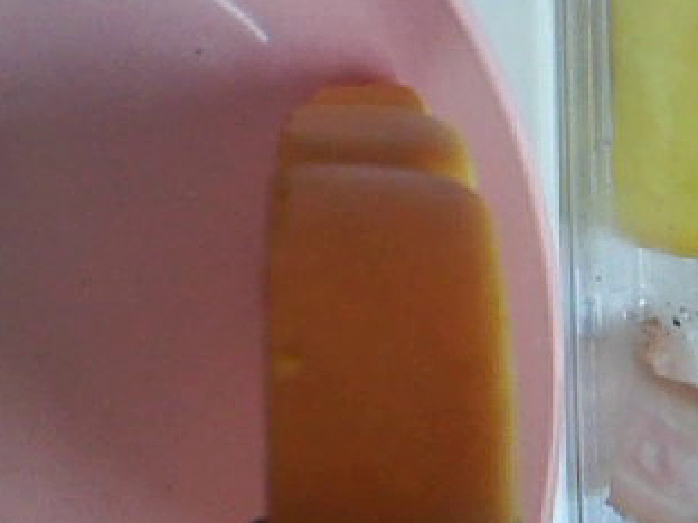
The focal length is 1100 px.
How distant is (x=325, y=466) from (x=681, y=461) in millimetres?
207

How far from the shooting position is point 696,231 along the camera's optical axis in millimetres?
247

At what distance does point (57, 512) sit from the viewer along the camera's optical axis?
0.566 feet

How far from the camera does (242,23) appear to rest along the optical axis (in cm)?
18.2

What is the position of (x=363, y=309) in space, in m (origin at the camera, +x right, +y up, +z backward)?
(0.001, -0.003, -0.079)

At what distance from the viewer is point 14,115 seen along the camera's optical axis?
16.1 cm

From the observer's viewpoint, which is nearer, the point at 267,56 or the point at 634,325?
the point at 267,56

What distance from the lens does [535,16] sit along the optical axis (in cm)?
25.8

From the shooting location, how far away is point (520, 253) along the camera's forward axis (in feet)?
0.698

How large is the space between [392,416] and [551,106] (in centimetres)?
20.1

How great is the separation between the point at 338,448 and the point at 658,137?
19.5cm

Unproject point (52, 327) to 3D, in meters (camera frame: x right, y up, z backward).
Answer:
(-0.045, -0.010, -0.168)

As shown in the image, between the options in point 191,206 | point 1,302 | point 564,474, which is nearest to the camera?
point 1,302

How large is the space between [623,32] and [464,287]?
0.630ft

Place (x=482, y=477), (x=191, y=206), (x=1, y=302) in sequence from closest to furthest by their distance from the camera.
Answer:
(x=482, y=477), (x=1, y=302), (x=191, y=206)

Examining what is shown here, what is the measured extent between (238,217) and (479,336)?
0.115 metres

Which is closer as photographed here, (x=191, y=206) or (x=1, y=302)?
(x=1, y=302)

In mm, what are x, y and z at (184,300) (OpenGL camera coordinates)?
(-27, -7, -185)

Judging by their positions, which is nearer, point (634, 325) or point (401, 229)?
point (401, 229)

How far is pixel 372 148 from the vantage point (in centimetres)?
10.4

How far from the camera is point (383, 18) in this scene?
0.186 m

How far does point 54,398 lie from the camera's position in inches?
6.70
